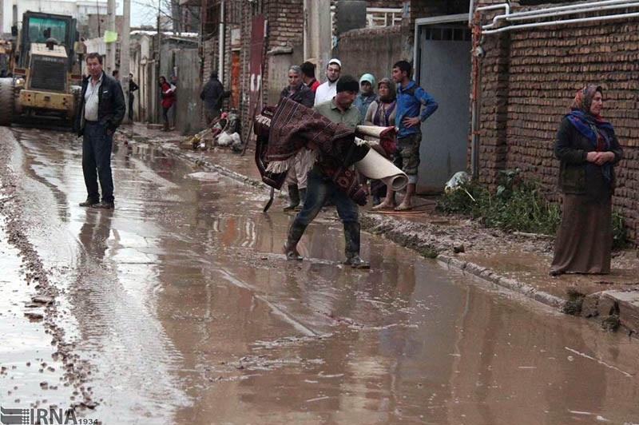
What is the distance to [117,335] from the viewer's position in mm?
6586

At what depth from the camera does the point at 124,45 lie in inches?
1433

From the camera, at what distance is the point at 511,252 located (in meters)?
10.2

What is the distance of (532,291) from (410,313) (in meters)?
1.31

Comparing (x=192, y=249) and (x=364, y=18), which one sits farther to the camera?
(x=364, y=18)

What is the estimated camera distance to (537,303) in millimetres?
8289

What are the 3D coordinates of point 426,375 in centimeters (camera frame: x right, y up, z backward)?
(62, -95, -601)

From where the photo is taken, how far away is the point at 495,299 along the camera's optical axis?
27.6ft

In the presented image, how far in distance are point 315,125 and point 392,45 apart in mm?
7450

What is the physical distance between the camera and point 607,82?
10.5 metres

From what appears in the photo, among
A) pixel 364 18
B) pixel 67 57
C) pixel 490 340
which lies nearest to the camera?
pixel 490 340

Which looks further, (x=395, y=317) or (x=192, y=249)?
(x=192, y=249)

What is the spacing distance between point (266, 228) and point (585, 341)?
17.9 ft

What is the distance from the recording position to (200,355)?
6.21 m

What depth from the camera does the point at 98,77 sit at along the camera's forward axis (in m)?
12.8

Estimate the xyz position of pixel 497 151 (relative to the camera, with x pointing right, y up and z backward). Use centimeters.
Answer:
(221, 76, -1280)

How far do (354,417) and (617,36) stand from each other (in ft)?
21.3

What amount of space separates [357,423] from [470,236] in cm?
623

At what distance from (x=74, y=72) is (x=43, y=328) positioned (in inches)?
1043

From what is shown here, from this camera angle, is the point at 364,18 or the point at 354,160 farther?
the point at 364,18

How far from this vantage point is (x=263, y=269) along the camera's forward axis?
9.16m

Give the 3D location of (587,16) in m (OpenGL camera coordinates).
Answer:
(2.86, 2.09, -10.98)

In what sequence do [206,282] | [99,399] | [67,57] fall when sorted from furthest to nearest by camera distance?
[67,57]
[206,282]
[99,399]
